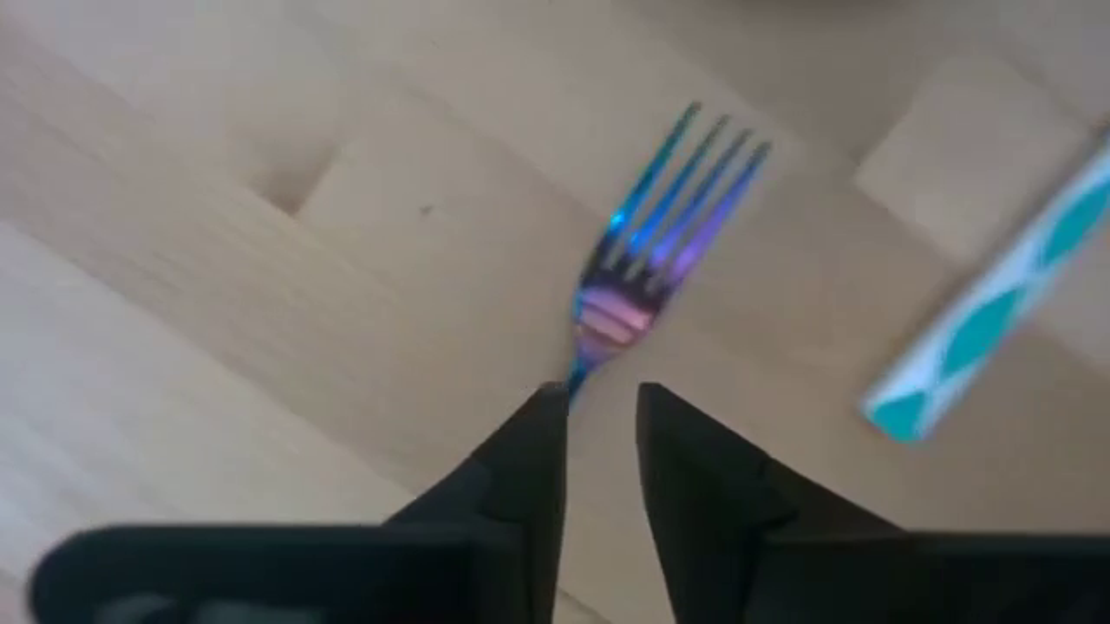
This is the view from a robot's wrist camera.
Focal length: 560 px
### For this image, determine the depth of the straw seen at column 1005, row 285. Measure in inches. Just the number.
5.3

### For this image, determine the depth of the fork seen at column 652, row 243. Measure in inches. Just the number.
5.5

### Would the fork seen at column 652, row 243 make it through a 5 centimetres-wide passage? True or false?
True

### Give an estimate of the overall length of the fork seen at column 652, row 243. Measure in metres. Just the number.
0.070

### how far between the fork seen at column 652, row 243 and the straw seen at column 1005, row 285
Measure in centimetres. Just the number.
8.6

